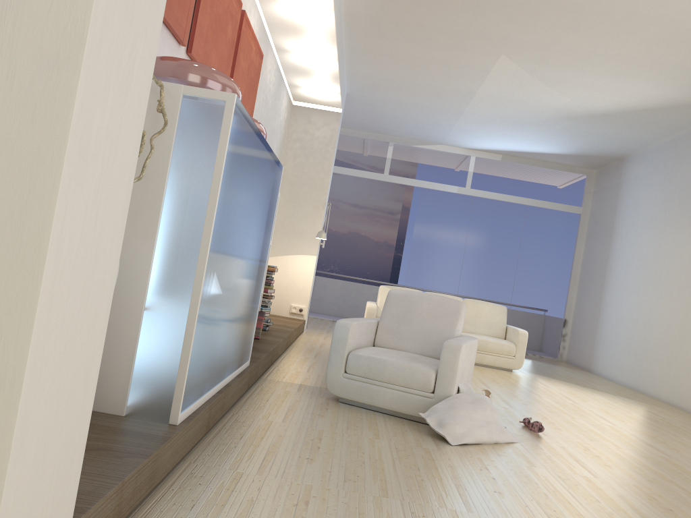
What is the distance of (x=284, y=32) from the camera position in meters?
6.12

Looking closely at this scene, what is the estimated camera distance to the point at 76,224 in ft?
4.07

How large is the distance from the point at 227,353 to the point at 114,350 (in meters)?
0.86

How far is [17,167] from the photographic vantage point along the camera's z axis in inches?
45.4

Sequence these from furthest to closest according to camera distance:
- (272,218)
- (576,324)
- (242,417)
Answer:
(576,324)
(272,218)
(242,417)

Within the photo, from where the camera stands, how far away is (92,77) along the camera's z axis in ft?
3.94

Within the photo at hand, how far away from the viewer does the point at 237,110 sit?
2.57 meters

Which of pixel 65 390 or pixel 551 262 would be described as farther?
pixel 551 262

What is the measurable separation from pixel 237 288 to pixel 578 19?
428 centimetres

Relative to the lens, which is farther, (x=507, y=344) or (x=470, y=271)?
(x=470, y=271)

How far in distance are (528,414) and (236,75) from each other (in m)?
3.74

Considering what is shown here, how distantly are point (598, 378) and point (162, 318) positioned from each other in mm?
8157

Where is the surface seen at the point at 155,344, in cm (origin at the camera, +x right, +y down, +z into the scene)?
(-79, 36, 247)

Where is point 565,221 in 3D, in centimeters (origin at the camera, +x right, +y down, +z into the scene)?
(408, -69, 1109)

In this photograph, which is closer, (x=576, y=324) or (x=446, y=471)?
(x=446, y=471)

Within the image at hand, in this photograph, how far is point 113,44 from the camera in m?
1.27

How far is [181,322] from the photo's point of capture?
97.4 inches

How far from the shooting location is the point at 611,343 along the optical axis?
9.23 meters

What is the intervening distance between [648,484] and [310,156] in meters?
6.26

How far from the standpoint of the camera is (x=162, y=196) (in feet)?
8.15

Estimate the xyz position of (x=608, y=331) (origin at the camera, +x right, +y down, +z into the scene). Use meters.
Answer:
(4.12, 1.14, 9.39)

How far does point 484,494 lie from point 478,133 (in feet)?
26.3

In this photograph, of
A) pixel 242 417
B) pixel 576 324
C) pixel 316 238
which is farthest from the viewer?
pixel 576 324
